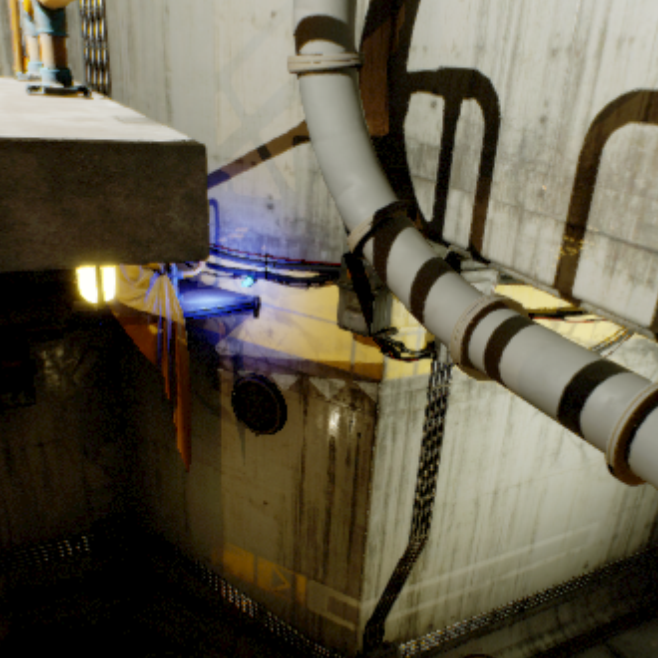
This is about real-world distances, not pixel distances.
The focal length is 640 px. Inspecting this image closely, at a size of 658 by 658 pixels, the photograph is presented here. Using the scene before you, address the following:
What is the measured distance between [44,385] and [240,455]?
9.65 ft

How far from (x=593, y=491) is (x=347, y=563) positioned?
4283 mm

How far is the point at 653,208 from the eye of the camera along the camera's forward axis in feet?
12.1

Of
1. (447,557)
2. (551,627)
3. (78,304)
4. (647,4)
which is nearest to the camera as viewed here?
(647,4)

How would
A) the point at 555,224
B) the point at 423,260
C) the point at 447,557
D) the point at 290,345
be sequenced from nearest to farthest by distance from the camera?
the point at 555,224, the point at 423,260, the point at 290,345, the point at 447,557

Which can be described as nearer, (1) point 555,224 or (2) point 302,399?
(1) point 555,224

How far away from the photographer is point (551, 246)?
4481 millimetres

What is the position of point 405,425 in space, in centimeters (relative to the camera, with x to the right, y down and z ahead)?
(94, 118, 764)

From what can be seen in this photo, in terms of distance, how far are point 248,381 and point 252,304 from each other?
105 centimetres

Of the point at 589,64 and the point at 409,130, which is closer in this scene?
the point at 589,64

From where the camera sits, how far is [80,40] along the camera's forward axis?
792 centimetres

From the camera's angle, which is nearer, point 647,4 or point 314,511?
point 647,4

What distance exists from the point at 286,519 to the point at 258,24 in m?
6.06

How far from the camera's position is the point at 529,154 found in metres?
4.60

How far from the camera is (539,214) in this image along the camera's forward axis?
4561mm

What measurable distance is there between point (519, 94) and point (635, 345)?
567cm

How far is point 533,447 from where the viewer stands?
8.83 meters

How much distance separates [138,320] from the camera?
722cm

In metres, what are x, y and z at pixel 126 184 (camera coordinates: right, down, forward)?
(-0.37, -0.26, 1.20)

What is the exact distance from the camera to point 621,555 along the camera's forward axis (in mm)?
10982

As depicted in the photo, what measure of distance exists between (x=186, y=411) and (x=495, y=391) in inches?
153

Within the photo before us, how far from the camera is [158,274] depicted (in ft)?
24.1

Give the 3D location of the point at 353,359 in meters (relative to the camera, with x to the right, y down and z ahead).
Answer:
(0.30, 0.37, 7.35)
